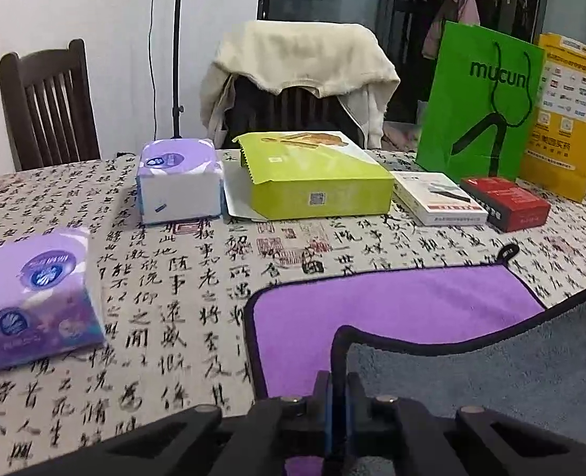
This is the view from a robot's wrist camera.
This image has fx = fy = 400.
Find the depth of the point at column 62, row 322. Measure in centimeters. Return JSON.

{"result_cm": 24.7}

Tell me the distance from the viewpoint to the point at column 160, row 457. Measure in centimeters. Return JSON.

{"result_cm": 6.6}

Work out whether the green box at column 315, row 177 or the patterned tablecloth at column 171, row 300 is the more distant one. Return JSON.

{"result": "green box"}

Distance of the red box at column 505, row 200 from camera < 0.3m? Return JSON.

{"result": false}

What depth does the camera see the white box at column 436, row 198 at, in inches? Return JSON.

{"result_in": 19.6}

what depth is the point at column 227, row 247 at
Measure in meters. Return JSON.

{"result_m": 0.410}

